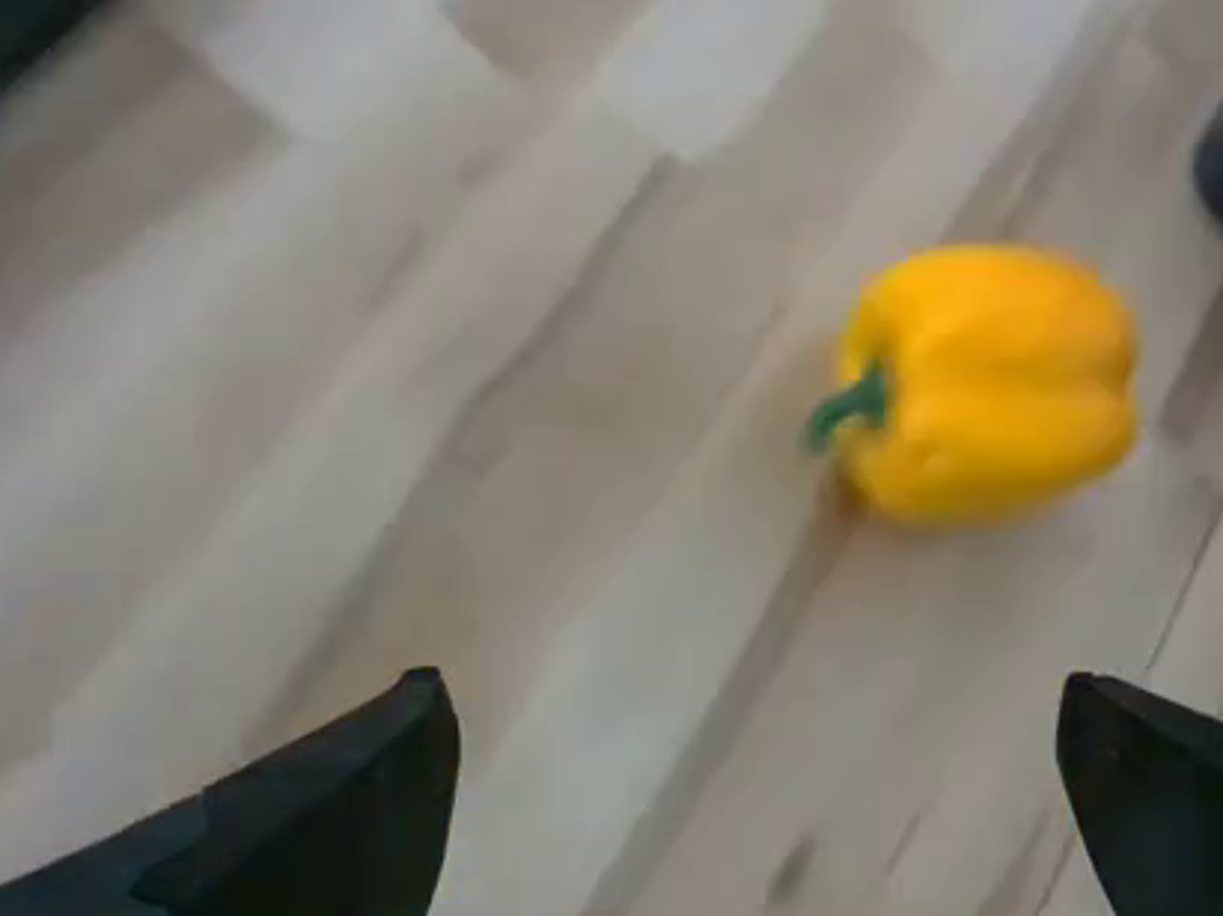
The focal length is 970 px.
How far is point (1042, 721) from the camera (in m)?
0.31
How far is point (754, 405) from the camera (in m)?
0.29
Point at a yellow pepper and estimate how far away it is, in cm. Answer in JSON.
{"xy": [977, 417], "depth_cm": 24.0}
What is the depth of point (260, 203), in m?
0.24
